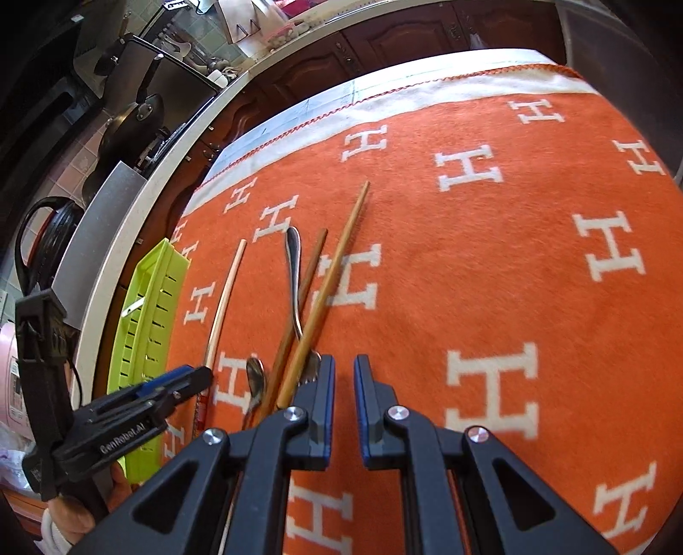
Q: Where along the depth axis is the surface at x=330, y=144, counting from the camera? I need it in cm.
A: 25.0 centimeters from the camera.
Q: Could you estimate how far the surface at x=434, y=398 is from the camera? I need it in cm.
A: Roughly 11.3 centimeters.
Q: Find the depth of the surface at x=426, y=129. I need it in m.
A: Close to 0.190 meters.
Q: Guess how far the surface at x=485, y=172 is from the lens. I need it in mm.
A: It's about 146 millimeters away.
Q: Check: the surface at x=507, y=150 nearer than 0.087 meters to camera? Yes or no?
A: No.
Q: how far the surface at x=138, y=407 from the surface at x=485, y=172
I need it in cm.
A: 26.4 centimeters
